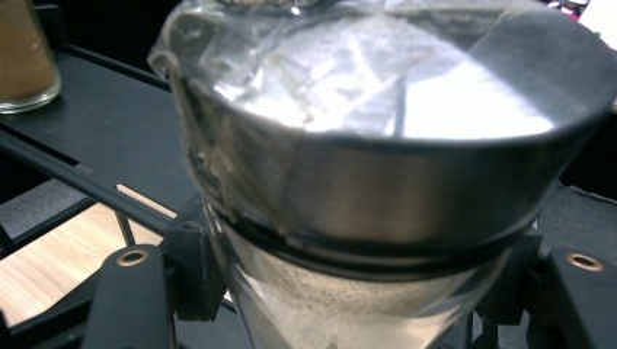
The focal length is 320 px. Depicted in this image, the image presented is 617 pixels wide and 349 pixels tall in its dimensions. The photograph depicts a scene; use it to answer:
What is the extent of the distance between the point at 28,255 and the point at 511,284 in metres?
0.58

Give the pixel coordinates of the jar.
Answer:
(364,166)

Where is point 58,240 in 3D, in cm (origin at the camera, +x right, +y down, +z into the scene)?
(-36.9, 9.9, 46.5)

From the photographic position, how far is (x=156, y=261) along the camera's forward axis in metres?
0.07

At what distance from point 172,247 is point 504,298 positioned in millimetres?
79

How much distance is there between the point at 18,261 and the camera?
1.418 feet

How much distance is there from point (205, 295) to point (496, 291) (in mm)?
69

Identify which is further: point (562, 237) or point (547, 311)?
point (562, 237)

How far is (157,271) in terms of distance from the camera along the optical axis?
0.06 m

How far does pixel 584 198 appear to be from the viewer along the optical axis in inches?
84.98

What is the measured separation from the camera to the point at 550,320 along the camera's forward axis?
64mm

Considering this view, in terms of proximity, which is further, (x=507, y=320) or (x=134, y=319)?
(x=507, y=320)

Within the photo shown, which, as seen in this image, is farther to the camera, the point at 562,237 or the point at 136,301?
the point at 562,237

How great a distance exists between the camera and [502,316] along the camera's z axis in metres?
0.07

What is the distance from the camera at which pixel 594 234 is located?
1.85 meters

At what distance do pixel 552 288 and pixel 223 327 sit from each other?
0.40 m

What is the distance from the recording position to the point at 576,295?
0.184 feet

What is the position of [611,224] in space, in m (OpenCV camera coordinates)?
(1.893, 0.315, 1.960)
